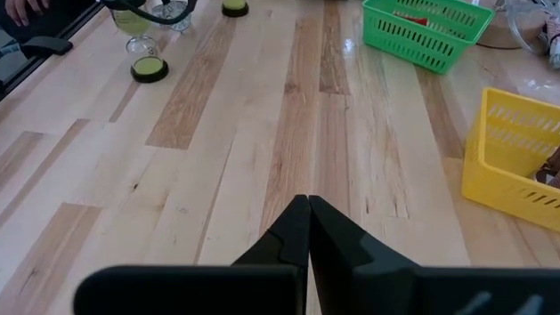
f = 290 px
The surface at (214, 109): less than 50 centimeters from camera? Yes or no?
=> yes
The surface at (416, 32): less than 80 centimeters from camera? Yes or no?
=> yes
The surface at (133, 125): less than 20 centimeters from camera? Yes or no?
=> no
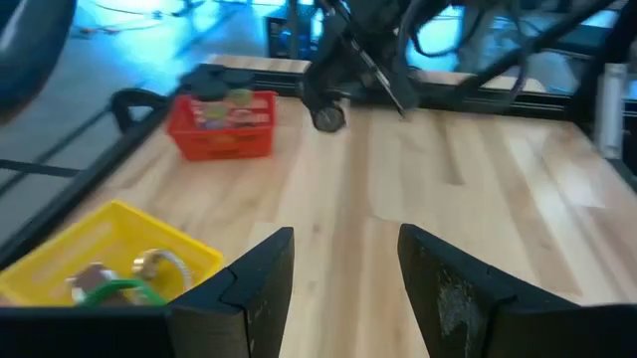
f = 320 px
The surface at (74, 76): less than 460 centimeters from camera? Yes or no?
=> yes
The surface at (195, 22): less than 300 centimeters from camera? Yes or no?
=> no
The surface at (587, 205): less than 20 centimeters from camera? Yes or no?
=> no
